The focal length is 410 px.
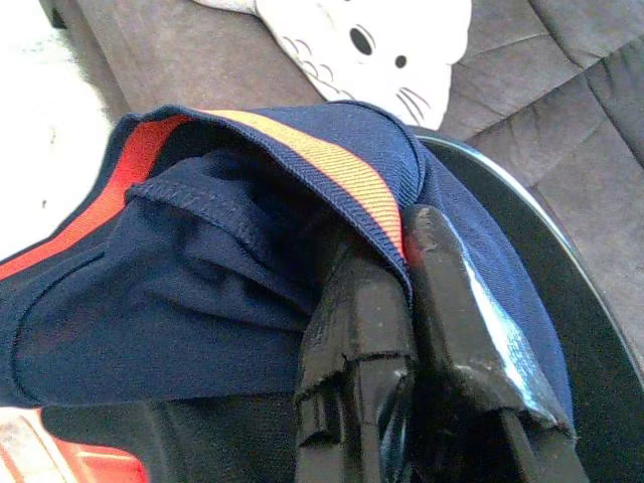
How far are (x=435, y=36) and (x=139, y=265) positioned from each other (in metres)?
0.618

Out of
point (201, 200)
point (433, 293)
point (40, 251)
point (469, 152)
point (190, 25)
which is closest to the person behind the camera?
point (433, 293)

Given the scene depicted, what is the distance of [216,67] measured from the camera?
2.028ft

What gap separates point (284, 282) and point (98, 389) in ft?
0.173

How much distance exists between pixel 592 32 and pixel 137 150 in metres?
0.957

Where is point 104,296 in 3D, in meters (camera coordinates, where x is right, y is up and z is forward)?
(-0.053, -0.014, 0.098)

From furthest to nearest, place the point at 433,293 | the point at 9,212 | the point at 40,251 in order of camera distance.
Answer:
the point at 9,212 → the point at 40,251 → the point at 433,293

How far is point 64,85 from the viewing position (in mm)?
925

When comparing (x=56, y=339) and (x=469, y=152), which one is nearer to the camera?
(x=56, y=339)

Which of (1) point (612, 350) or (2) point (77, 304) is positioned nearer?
(2) point (77, 304)

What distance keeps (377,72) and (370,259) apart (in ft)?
1.993

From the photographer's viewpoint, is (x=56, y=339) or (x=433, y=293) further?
(x=56, y=339)

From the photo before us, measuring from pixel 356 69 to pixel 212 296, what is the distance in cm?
59.7

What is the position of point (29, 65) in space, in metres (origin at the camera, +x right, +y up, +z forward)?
(-0.652, 0.382, 0.898)

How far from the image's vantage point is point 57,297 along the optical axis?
3.82 inches

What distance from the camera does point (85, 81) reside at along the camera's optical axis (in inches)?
37.80

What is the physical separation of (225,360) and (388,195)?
53 mm

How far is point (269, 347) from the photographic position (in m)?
0.094

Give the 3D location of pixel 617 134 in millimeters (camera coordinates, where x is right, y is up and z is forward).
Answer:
(576, 204, 796)

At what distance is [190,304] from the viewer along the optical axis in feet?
0.308

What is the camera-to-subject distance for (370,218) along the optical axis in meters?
0.069

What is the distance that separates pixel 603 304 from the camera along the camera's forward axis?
1.006ft

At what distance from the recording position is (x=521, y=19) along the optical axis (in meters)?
0.816
